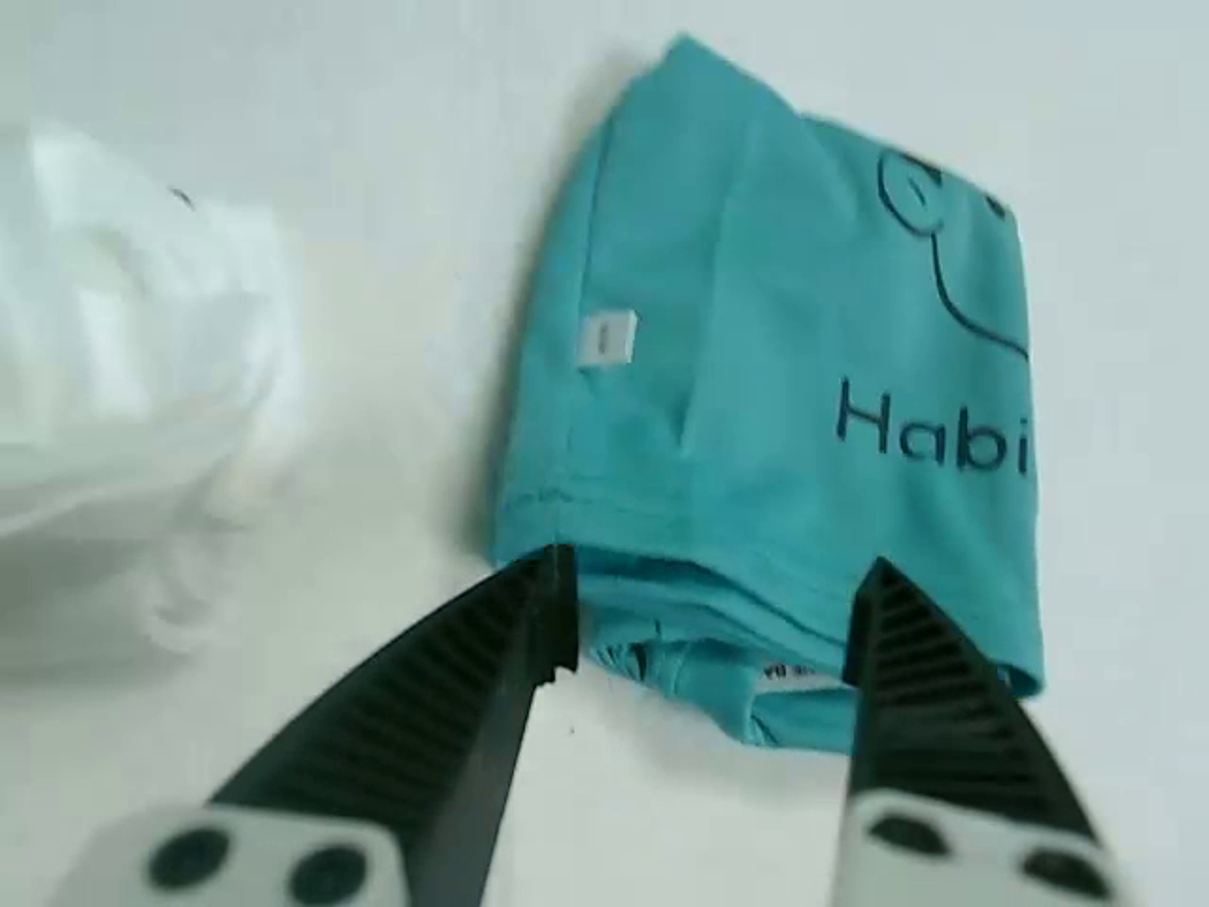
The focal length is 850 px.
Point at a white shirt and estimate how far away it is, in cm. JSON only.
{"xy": [133, 322], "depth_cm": 20.2}
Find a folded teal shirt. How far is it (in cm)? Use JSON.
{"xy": [794, 378], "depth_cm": 22.0}
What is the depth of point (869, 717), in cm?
9.3
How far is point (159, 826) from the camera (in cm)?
7.5
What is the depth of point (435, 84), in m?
0.23
